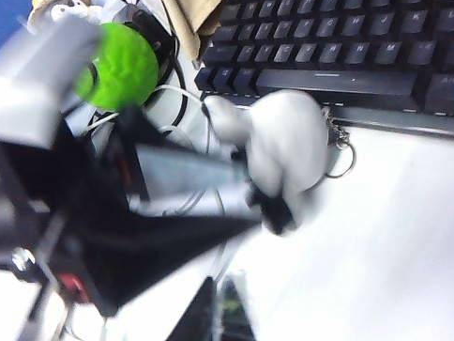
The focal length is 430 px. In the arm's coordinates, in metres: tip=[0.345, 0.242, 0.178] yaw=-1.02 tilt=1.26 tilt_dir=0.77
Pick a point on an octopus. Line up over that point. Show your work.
Octopus: pixel (276, 147)
Spot straight below the gripper: below the picture
Error right in the picture ≈ -0.042 m
Error up in the picture ≈ 0.098 m
Picture right, in the arm's axes = (cos(yaw), sin(yaw)) = (cos(-1.02), sin(-1.02)) = (0.523, -0.852)
Picture up, in the arm's axes = (-sin(yaw), cos(yaw)) = (0.852, 0.523)
Move = error right × picture right + error up × picture up = -0.042 × (0.523, -0.852) + 0.098 × (0.852, 0.523) = (0.062, 0.087) m
Target = tip + move = (0.345, 0.242) + (0.062, 0.087) = (0.407, 0.329) m
Length of the move = √(0.062² + 0.087²) = 0.107 m
Already lined up (within 0.02 m)? 0.107 ≥ 0.02, so no
